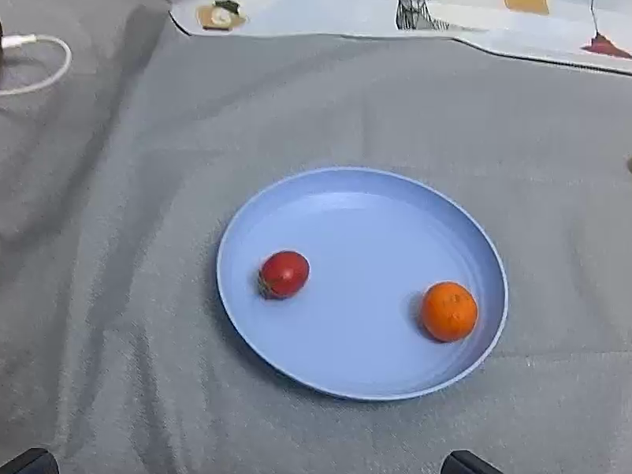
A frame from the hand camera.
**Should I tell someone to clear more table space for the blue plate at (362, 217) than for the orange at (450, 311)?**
yes

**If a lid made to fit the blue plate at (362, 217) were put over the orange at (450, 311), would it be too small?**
no

